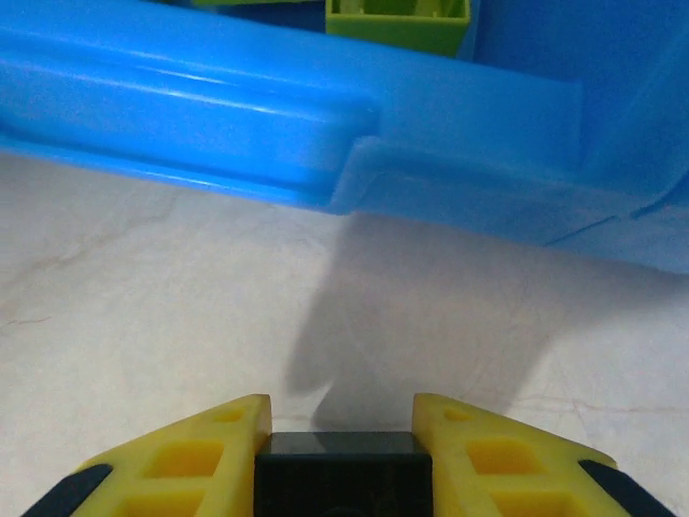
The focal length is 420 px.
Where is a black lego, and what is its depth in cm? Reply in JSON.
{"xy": [343, 474], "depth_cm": 7.0}
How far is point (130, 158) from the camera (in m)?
0.083
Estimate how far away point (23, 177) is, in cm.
10.9
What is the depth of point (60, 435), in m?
0.098
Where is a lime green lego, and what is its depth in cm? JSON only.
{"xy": [398, 17], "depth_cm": 9.1}
